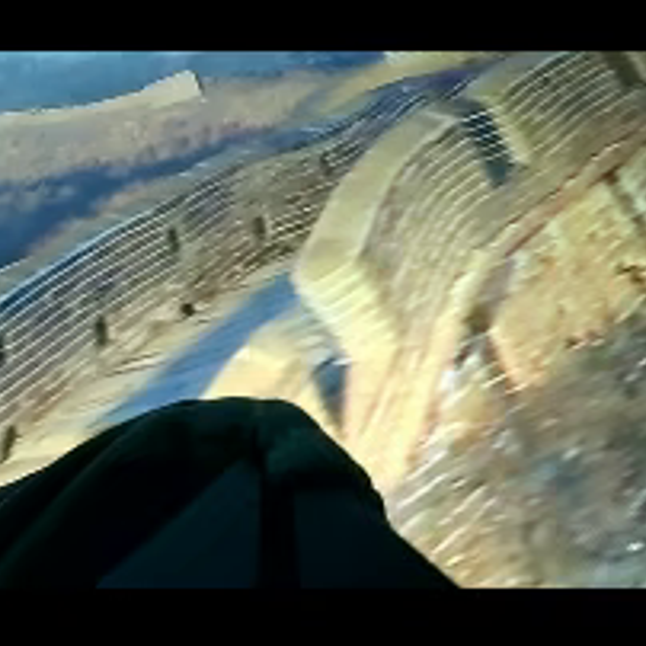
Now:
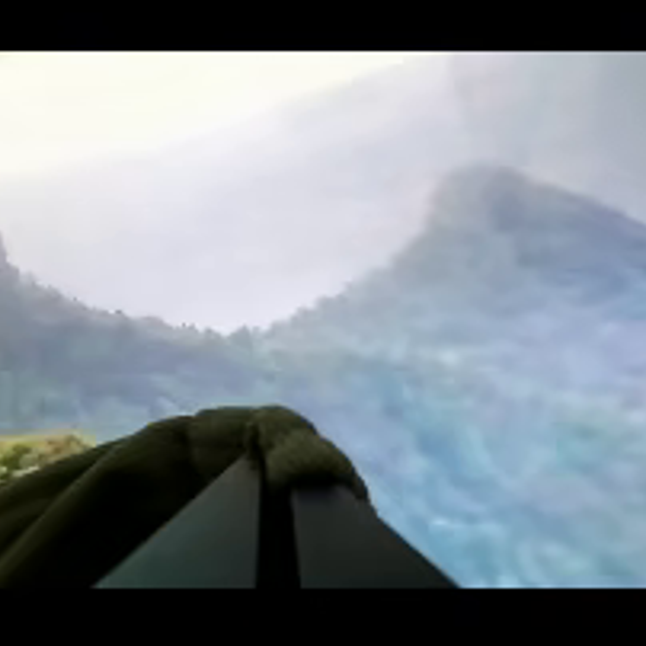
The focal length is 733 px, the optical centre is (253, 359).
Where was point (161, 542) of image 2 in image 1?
on the gripper
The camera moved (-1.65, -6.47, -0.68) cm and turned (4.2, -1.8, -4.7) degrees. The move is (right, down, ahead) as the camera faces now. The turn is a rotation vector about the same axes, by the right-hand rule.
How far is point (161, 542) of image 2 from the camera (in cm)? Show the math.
In image 1: it moves with the camera, so can't triangulate
Estimated depth ≈ 13.6 cm
